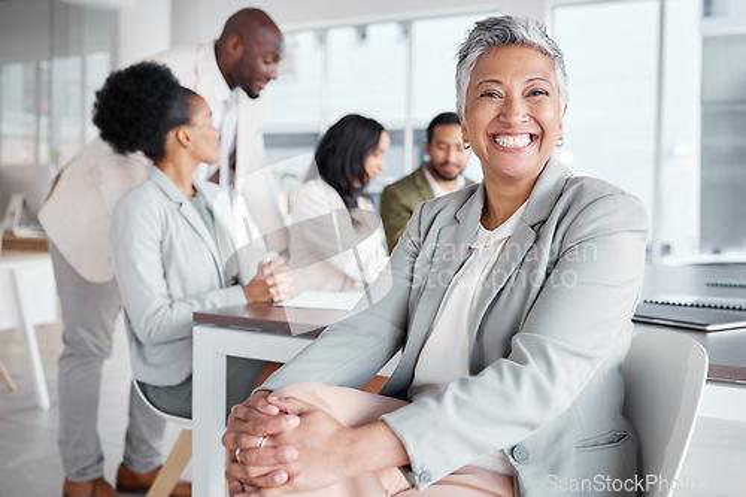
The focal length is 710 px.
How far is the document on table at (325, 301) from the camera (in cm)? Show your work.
Opposite edges: (279, 302), (357, 305)
Physical size ≈ 19.3 cm
Size in the image = √((357 − 279)² + (305 − 302)²) = 78 px
Depth = focal length × physical size ÷ size in the image = 710 × 19.3 ÷ 78 = 175.7 cm
